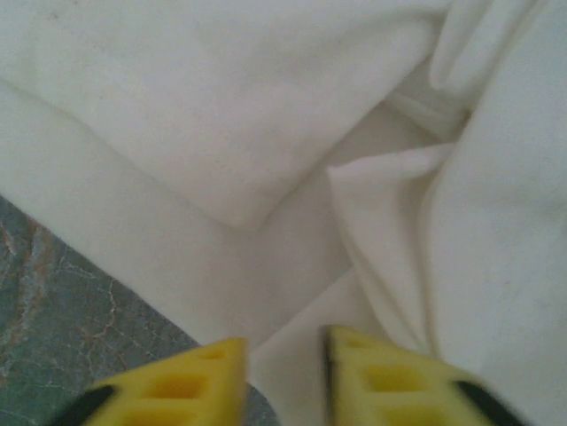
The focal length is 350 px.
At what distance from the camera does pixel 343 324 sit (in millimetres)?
112

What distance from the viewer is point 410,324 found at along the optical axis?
4.10 inches

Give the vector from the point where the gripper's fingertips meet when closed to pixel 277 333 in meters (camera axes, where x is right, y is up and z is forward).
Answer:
(-0.002, -0.005, 0.022)

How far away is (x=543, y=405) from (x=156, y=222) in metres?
0.14

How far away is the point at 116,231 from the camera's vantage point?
0.11 metres

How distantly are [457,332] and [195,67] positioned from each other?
108 millimetres

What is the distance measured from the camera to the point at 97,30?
9.9 cm

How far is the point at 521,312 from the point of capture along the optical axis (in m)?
0.11

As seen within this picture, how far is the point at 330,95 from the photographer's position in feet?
0.32

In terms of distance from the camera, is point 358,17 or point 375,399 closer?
point 375,399

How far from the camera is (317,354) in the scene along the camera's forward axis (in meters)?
0.12

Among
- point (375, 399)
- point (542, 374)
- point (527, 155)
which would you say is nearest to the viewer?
point (375, 399)

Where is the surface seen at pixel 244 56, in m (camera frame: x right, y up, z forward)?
(-0.010, 0.043, 0.095)

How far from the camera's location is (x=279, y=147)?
99 millimetres

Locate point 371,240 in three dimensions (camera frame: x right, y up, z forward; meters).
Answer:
(0.027, -0.008, 0.101)

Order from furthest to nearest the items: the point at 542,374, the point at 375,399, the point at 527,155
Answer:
1. the point at 542,374
2. the point at 527,155
3. the point at 375,399

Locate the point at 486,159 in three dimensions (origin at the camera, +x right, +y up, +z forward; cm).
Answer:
(5.4, 1.4, 9.0)

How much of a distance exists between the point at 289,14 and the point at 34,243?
0.363ft

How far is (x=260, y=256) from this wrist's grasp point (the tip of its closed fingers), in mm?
28

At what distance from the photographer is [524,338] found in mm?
109

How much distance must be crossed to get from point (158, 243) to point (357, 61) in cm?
8.1

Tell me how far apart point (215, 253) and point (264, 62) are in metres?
0.06

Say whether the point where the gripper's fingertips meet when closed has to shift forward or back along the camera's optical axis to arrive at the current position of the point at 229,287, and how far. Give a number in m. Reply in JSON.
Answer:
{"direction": "forward", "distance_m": 0.020}

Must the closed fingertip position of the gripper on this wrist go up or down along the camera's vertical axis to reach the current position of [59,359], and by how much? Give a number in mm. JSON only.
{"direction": "down", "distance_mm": 20}

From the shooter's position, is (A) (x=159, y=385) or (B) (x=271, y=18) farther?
(B) (x=271, y=18)

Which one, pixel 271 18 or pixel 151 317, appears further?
pixel 151 317
